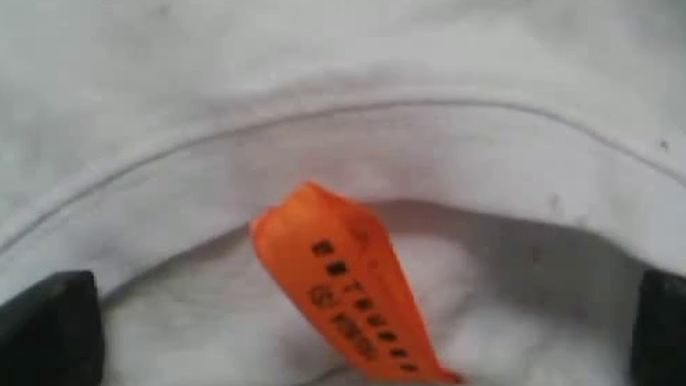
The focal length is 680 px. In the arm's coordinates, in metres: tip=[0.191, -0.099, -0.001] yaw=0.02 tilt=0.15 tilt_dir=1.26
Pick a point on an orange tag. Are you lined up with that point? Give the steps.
Orange tag: pixel (354, 301)
Where the gripper would land: (373, 319)
Gap right in the picture ≈ -0.005 m
Gap up in the picture ≈ 0.014 m
Picture right, in the arm's axes = (cos(yaw), sin(yaw)) = (cos(0.02), sin(0.02)) = (1.000, 0.020)
Picture up, in the arm's axes = (-sin(yaw), cos(yaw)) = (-0.020, 1.000)
Move = gap right · picture right + gap up · picture up = -0.005 · (1.000, 0.020) + 0.014 · (-0.020, 1.000) = (-0.005, 0.014) m
Goal = tip + move = (0.191, -0.099) + (-0.005, 0.014) = (0.186, -0.085) m
Length of the move = √((-0.005)² + 0.014²) = 0.015 m
Lined up (within 0.02 m)? 0.015 < 0.02, so yes
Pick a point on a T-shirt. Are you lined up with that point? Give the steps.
T-shirt: pixel (530, 46)
Where the gripper would land: (373, 319)
Gap right in the picture ≈ 0.027 m
Gap up in the picture ≈ 0.047 m
Picture right, in the arm's axes = (cos(yaw), sin(yaw)) = (cos(0.02), sin(0.02)) = (1.000, 0.020)
Picture up, in the arm's axes = (-sin(yaw), cos(yaw)) = (-0.020, 1.000)
Move = gap right · picture right + gap up · picture up = 0.027 · (1.000, 0.020) + 0.047 · (-0.020, 1.000) = (0.026, 0.048) m
Goal = tip + move = (0.191, -0.099) + (0.026, 0.048) = (0.217, -0.051) m
Length of the move = √(0.026² + 0.048²) = 0.055 m
Lined up (within 0.02 m)? 0.055 ≥ 0.02, so no
